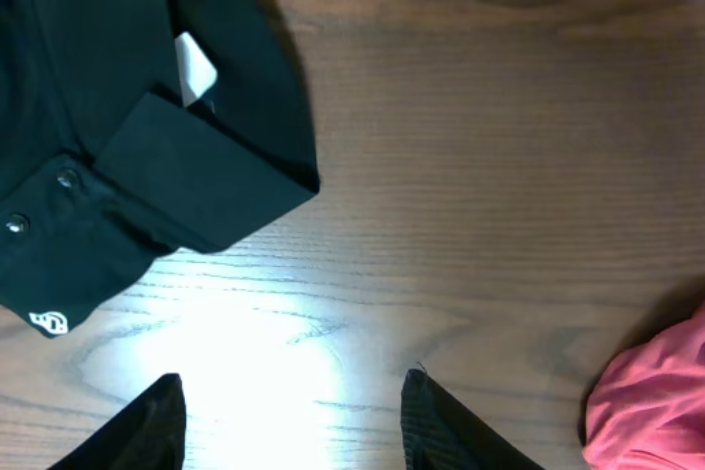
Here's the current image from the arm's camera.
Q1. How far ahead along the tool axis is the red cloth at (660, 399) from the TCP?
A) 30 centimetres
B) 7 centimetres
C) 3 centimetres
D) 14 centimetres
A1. D

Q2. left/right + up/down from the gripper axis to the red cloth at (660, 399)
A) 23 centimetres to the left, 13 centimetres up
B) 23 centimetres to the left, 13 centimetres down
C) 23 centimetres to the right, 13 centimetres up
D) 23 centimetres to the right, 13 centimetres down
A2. D

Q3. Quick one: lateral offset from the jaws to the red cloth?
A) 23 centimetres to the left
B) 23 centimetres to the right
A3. B

